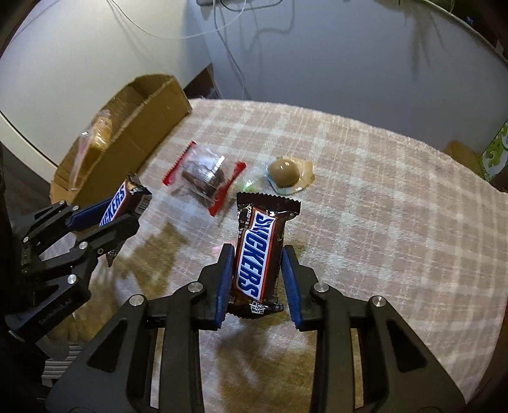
What distance is the plaid cloth from the camera at? 14.6 cm
Could you tell me the width of the round brown sweet at [284, 172]? 2.6 cm
How far away does the cardboard box at [145, 111] sit from the point where this was shot? 19.6 cm
